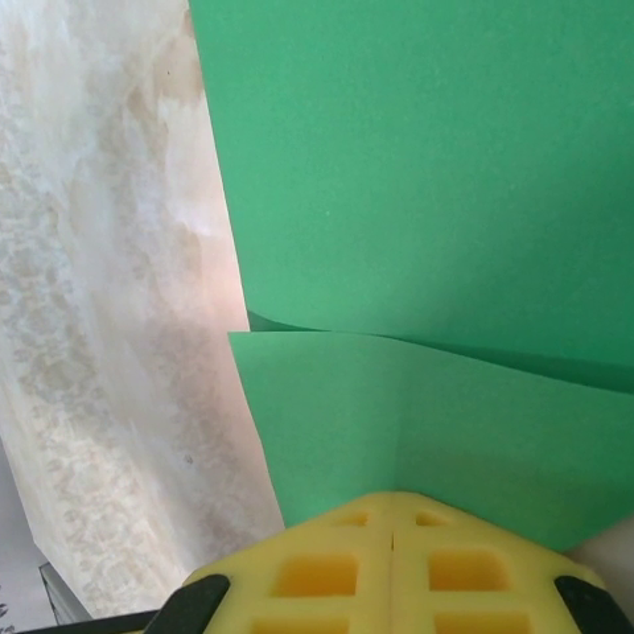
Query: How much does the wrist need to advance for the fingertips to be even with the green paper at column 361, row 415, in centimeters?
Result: 0.9 centimetres
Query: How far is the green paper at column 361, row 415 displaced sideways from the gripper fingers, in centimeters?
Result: 0.6 centimetres left
